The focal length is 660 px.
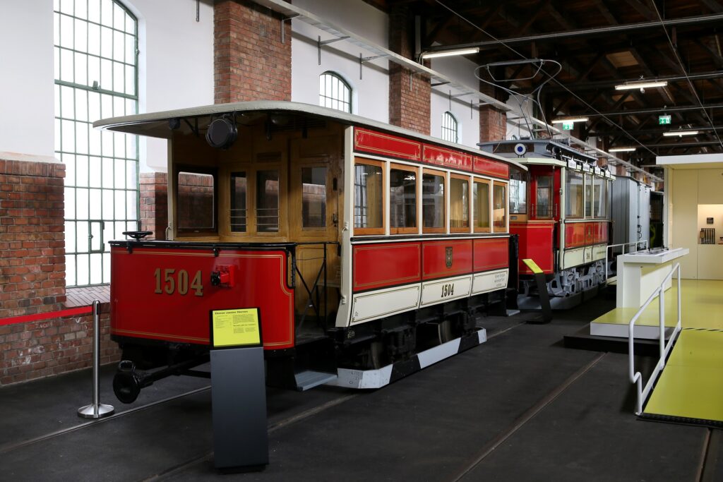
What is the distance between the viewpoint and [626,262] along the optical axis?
1056 cm

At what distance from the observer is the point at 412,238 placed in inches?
293

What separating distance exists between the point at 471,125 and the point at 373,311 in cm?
1331

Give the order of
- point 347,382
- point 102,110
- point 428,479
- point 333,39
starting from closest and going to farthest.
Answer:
point 428,479
point 347,382
point 102,110
point 333,39

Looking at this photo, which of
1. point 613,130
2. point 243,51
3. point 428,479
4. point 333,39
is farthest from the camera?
point 613,130

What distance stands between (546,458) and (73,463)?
11.5ft

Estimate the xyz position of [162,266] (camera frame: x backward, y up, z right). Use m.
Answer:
(-5.91, -0.23, -1.78)

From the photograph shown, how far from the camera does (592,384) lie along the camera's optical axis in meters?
7.32

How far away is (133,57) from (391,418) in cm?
599

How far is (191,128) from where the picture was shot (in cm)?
650

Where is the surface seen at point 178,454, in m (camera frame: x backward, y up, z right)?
(-5.07, -1.63, -1.40)

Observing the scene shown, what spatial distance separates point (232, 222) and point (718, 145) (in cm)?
3760

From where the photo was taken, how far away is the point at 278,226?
7031 millimetres

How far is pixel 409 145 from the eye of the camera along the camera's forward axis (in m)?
7.38

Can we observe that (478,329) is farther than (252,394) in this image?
Yes

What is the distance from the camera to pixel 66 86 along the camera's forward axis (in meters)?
8.08

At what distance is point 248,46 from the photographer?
10148 millimetres

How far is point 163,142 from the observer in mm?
9125

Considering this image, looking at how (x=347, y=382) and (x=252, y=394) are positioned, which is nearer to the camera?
(x=252, y=394)

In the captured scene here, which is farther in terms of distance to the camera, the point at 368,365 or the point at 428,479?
the point at 368,365

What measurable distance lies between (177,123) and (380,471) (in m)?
3.56

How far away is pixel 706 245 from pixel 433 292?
30.9 ft

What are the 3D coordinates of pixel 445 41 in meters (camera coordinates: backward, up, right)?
(-17.05, 5.13, 2.17)
